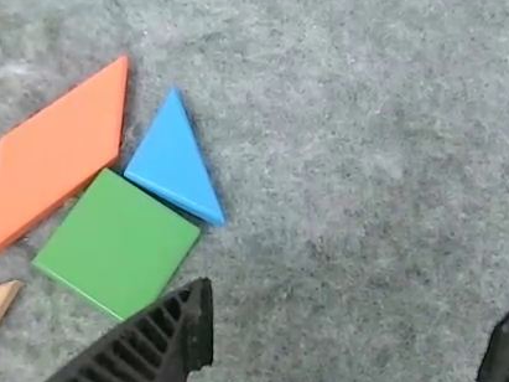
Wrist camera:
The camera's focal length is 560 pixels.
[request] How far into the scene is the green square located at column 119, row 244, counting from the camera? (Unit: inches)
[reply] 6.6 inches from the camera.
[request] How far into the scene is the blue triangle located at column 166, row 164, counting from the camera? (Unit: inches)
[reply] 6.9 inches from the camera.
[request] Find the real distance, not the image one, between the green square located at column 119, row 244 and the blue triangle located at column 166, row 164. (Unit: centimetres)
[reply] That's roughly 2.9 centimetres.
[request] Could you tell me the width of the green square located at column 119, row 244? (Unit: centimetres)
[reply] Just about 3.6 centimetres.
